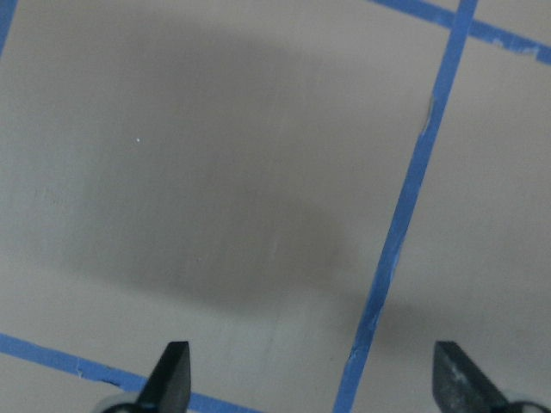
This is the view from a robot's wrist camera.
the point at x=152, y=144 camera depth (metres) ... 0.22
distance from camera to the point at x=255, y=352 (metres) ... 0.23
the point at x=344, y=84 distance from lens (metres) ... 0.23
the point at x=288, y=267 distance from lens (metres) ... 0.23
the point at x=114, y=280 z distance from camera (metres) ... 0.22
